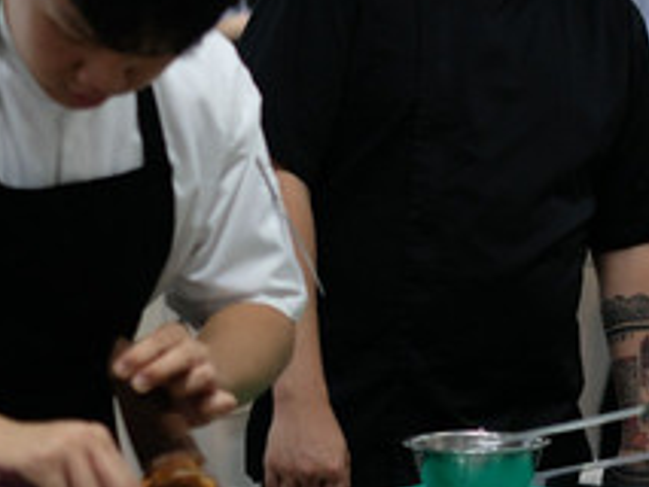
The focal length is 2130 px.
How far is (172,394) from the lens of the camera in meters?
2.02

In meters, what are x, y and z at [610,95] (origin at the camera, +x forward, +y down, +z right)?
(2.88, -0.20, 0.39)

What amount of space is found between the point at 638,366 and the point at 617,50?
437 millimetres

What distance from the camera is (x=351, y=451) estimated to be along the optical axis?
2.84 metres

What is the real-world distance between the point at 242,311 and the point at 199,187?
0.14 metres

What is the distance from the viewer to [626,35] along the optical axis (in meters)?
2.92

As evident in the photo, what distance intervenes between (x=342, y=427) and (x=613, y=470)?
0.46 metres

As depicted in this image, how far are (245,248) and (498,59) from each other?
727 millimetres

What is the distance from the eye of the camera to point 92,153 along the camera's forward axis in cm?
210

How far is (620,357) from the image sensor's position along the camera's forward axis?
115 inches

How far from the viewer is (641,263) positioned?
2938 mm

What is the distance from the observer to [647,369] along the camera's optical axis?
2.90 meters

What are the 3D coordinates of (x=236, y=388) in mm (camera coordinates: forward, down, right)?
(2141, 143, -87)

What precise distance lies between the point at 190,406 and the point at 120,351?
101 millimetres

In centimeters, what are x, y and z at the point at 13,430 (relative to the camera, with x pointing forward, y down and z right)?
(175, 15, -25)

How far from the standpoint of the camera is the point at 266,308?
7.22ft

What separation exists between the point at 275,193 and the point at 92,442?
564mm

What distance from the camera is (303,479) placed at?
2.66 meters
